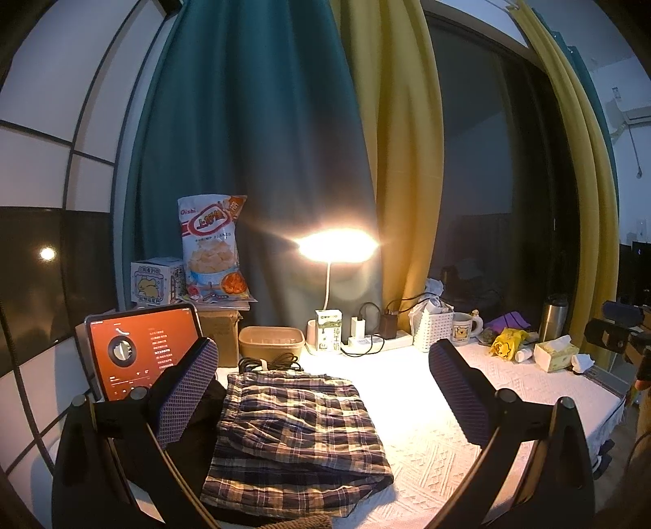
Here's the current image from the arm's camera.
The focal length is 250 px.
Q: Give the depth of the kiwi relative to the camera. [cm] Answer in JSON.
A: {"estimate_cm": null}
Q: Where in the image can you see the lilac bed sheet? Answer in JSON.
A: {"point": null}
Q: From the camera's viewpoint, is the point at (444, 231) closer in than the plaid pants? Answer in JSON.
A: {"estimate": false}
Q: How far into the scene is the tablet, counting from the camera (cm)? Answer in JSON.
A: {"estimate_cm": 35.8}
